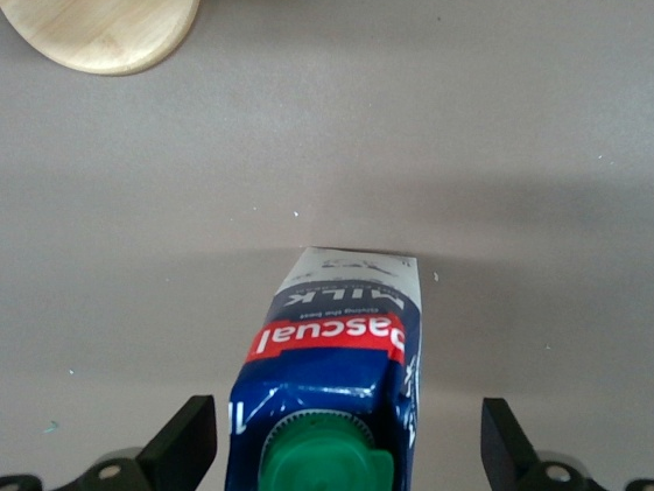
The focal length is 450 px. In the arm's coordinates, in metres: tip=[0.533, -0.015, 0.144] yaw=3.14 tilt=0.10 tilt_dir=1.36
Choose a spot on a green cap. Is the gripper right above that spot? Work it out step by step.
Green cap: at (324, 478)
Where the gripper would land: (348, 424)
Error right in the image ≈ -0.002 m
Error up in the image ≈ 0.013 m, ignoring height (the point only appears below the landing spot because of the viewpoint)
Image right, in the arm's axes = (cos(yaw), sin(yaw)) = (cos(3.14), sin(3.14)) = (-1.000, 0.002)
Image up, in the arm's axes = (-sin(yaw), cos(yaw)) = (-0.002, -1.000)
Move = error right · image right + error up · image up = -0.002 · (-1.000, 0.002) + 0.013 · (-0.002, -1.000) = (0.002, -0.013) m
Goal = tip + move = (0.533, -0.015) + (0.002, -0.013) = (0.535, -0.028) m
Length of the move = √(0.002² + (-0.013)²) = 0.013 m
Lined up (within 0.02 m)? 0.013 < 0.02, so yes
